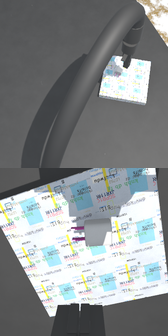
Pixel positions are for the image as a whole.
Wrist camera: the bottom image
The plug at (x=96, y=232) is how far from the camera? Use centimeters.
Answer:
17.2 centimetres
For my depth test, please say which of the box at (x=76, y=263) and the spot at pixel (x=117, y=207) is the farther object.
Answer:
the box at (x=76, y=263)
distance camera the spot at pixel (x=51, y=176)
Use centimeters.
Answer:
20.1 centimetres
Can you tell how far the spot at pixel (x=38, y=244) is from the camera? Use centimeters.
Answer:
21.2 centimetres
